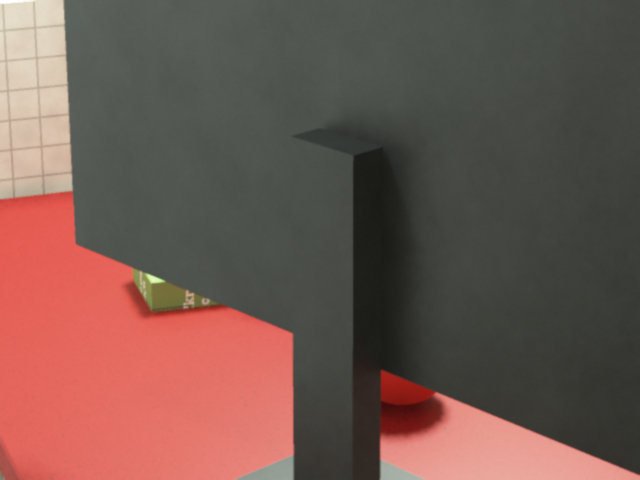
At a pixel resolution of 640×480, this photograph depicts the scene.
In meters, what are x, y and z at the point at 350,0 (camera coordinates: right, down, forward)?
(0.018, -0.143, 1.184)

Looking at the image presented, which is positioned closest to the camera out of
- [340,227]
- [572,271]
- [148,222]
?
[572,271]

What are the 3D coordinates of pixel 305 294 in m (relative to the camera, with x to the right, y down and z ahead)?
(-0.009, 0.034, 1.239)

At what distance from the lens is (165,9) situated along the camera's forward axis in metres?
1.32

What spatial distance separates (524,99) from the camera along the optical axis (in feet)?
3.61

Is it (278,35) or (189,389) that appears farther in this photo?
(189,389)

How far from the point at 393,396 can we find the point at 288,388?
0.318ft

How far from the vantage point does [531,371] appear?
3.763 feet

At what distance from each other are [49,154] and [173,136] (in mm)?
664

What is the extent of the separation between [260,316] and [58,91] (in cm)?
71.1

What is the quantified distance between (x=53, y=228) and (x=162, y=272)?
522 millimetres

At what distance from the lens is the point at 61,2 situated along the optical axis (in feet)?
6.36

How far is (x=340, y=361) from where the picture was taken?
1229mm

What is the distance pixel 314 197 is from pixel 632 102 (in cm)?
24.1

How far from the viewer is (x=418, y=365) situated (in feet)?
3.99

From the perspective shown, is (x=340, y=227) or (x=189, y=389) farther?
(x=189, y=389)

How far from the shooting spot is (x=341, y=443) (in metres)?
1.25

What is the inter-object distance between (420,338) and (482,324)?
0.06 m

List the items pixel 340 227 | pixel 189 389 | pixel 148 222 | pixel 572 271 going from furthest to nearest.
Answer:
pixel 189 389, pixel 148 222, pixel 340 227, pixel 572 271

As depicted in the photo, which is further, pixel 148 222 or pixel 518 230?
pixel 148 222

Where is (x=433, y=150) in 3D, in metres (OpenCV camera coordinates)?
(0.067, -0.053, 1.163)

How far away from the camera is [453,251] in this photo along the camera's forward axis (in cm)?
117.1

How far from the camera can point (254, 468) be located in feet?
4.62
